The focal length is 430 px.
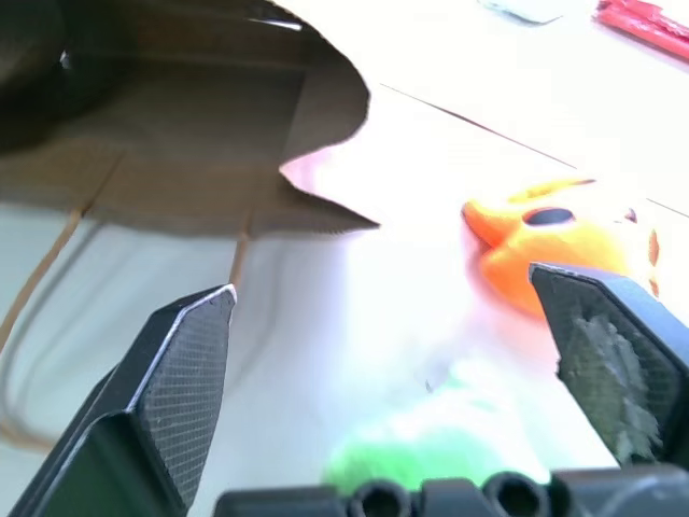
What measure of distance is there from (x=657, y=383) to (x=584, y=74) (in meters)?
0.337

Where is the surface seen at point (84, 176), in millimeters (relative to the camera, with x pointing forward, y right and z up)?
(203, -123, 40)

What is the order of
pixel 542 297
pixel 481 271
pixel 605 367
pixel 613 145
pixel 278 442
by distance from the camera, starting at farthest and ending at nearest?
pixel 613 145 > pixel 481 271 > pixel 278 442 > pixel 542 297 > pixel 605 367

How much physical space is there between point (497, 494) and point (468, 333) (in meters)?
0.131

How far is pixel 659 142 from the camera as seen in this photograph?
28.4cm

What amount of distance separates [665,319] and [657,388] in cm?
1.1

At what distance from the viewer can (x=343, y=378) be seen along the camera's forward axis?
6.51 inches

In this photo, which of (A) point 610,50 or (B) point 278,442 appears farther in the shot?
(A) point 610,50

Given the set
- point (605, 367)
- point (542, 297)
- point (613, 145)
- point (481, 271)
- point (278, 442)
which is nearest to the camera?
point (605, 367)

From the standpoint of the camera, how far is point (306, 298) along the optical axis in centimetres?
18.3

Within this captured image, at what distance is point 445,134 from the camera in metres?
0.261

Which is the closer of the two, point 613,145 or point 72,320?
point 72,320

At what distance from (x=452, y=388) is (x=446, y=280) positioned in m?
0.052

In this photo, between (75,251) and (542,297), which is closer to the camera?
(542,297)

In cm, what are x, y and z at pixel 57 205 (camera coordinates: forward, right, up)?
(19.1, -12.8, 2.5)

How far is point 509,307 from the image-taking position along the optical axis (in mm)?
192

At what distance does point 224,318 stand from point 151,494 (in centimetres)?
4.1

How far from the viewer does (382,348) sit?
0.575 feet

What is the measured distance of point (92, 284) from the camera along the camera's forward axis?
0.561 ft

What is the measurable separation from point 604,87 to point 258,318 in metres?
0.312

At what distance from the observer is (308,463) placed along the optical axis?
0.474 feet

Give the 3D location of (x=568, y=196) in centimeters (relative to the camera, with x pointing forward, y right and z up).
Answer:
(18.9, 10.3, 2.8)

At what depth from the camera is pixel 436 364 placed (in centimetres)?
17.3
